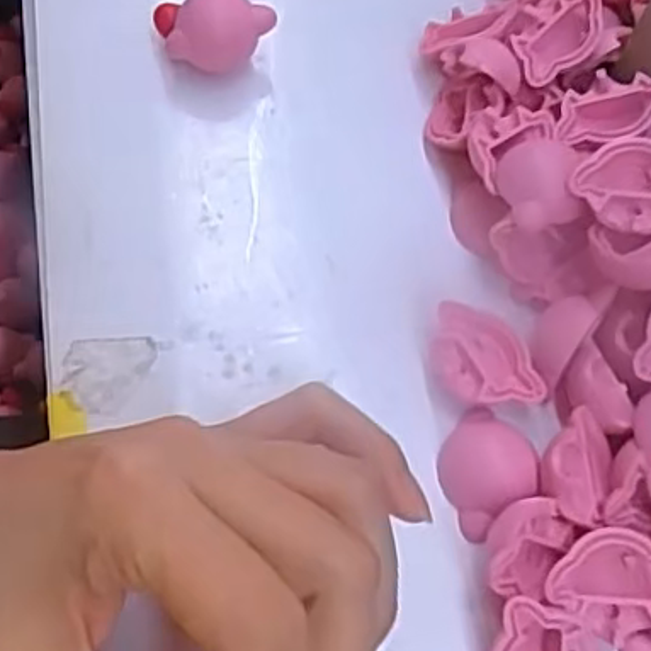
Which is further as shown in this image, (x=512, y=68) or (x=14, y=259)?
(x=14, y=259)

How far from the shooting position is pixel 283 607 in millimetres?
179

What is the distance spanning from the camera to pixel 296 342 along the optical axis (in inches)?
11.72

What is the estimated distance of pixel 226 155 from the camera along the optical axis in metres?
0.321

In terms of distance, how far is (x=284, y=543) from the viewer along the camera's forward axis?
0.658ft

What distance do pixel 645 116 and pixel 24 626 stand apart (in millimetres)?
230

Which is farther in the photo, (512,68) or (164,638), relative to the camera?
(512,68)

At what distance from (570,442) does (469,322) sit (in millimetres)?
45

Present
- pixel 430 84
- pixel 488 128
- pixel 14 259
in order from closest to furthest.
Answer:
pixel 488 128 < pixel 430 84 < pixel 14 259

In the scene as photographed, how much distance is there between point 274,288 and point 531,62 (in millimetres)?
115

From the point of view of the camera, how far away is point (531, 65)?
318 mm

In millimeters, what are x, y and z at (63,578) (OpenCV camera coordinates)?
(-55, 53, 204)

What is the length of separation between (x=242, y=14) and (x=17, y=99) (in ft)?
1.107

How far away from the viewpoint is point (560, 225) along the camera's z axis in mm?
293

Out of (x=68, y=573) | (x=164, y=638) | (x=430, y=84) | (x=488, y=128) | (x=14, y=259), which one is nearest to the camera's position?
(x=68, y=573)

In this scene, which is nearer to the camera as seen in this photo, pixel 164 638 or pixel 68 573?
pixel 68 573

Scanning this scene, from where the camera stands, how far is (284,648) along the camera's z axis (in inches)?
7.04

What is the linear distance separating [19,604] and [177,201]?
14.7 centimetres

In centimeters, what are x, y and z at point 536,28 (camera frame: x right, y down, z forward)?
(7.1, -10.1, 32.2)

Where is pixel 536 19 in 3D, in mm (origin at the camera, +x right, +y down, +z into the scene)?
(72, -105, 323)

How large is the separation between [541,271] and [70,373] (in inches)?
5.83

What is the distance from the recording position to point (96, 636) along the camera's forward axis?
20.8 cm

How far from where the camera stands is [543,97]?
1.042 ft
